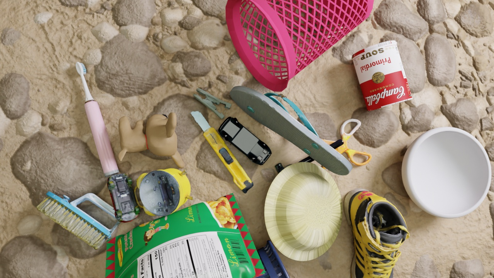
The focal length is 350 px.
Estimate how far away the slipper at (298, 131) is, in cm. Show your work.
Edges: (232, 88), (351, 169)
Real size across the line of sight ≈ 26.7 cm
Size in the image = √((351 - 232)² + (169 - 88)²) = 144 px
Distance from the camera = focal length · real size / size in the image = 350 · 26.7 / 144 = 64.9 cm
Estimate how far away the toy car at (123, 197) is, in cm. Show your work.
Edges: (117, 173), (129, 221)
Real size across the line of sight ≈ 9.2 cm
Size in the image = √((129 - 117)² + (221 - 173)²) = 49 px
Distance from the camera = focal length · real size / size in the image = 350 · 9.2 / 49 = 65.7 cm
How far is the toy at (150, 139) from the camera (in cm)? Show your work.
Edges: (118, 157), (181, 157)
Real size across the line of sight ≈ 11.6 cm
Size in the image = 181 - 118 = 63 px
Distance from the camera = focal length · real size / size in the image = 350 · 11.6 / 63 = 64.4 cm
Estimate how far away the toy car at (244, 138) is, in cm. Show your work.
Edges: (222, 122), (267, 159)
Real size across the line of sight ≈ 11.3 cm
Size in the image = √((267 - 222)² + (159 - 122)²) = 58 px
Distance from the camera = focal length · real size / size in the image = 350 · 11.3 / 58 = 68.2 cm
